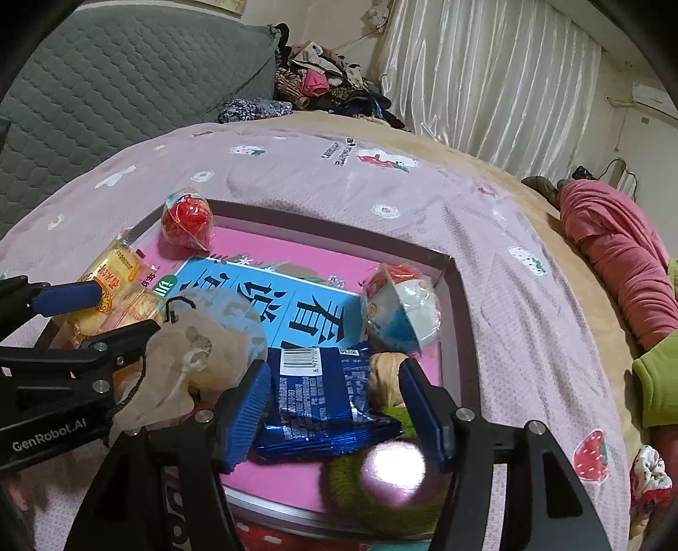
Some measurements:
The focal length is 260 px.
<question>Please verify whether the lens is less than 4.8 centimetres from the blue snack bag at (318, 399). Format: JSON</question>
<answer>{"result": false}</answer>
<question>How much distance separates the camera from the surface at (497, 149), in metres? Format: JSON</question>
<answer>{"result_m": 1.800}</answer>
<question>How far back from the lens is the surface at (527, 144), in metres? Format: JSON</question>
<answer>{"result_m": 1.681}</answer>
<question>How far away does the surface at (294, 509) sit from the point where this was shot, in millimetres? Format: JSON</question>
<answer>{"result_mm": 99}</answer>
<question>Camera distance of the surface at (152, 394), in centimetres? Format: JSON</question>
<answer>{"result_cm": 8.3}</answer>
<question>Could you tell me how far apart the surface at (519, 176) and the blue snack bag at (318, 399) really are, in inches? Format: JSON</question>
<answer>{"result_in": 112.9}</answer>
